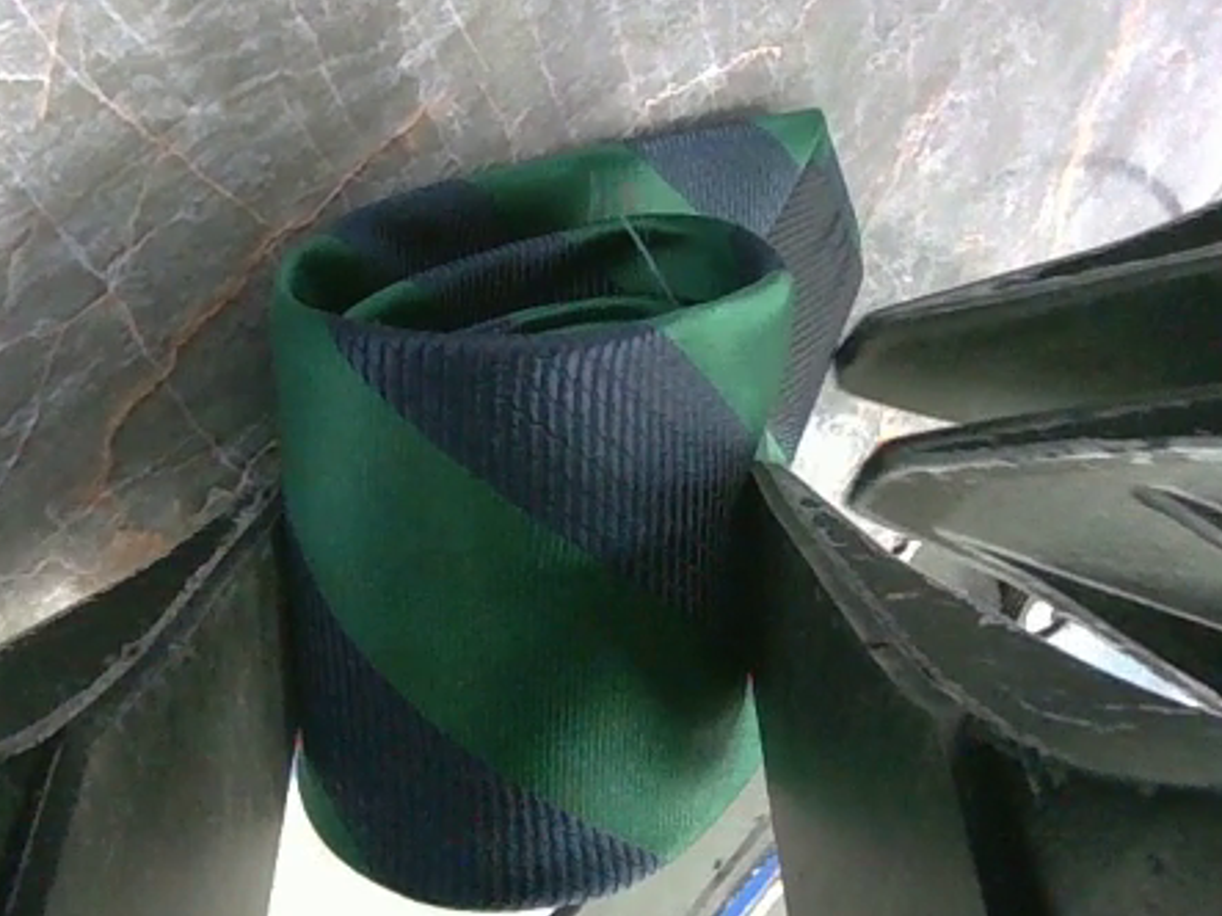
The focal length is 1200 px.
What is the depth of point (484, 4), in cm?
15.8
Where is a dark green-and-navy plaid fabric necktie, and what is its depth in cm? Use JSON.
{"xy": [594, 417], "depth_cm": 10.9}
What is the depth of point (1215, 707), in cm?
16.6
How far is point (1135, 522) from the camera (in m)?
0.157
